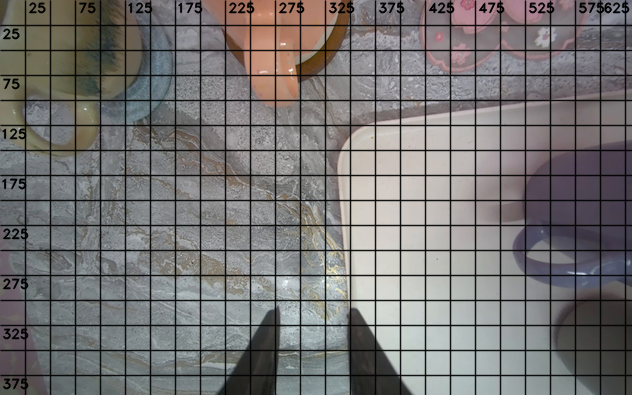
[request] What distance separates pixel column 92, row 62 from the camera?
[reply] About 149 millimetres from the camera.
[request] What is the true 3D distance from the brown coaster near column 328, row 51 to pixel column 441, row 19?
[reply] That's roughly 94 millimetres.
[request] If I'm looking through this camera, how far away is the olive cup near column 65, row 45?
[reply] Its depth is about 134 millimetres.
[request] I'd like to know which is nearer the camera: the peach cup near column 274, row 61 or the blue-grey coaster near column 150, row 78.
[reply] The peach cup, I think.
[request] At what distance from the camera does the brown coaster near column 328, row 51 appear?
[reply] I'd say 182 millimetres.
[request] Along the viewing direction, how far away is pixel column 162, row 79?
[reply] It's about 202 millimetres away.
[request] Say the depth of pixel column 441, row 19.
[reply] That's 178 millimetres.
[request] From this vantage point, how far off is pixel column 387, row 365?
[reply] I'd estimate 64 millimetres.
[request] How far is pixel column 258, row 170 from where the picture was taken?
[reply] Approximately 210 millimetres.
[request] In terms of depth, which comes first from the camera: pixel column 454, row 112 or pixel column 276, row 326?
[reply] Pixel column 276, row 326 is closer to the camera.
